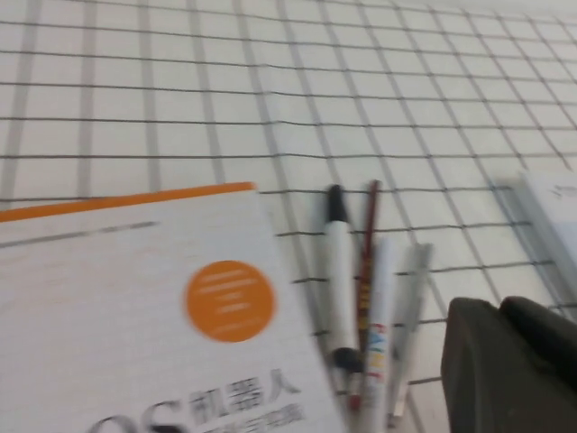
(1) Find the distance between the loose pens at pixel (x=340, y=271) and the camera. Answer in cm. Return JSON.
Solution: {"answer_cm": 36.5}
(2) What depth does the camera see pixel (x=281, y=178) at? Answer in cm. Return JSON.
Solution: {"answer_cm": 42.6}
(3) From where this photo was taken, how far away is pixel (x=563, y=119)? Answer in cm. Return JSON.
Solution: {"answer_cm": 56.6}
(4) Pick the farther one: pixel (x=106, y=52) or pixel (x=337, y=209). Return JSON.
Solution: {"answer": "pixel (x=106, y=52)"}
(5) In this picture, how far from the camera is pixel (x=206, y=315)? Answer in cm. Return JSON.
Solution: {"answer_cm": 28.8}
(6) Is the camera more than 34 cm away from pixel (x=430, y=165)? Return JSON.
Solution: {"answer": true}
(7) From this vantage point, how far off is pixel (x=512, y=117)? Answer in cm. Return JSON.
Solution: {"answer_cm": 54.8}
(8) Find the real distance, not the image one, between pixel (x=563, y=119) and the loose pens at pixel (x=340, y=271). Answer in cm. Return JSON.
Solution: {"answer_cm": 34.9}
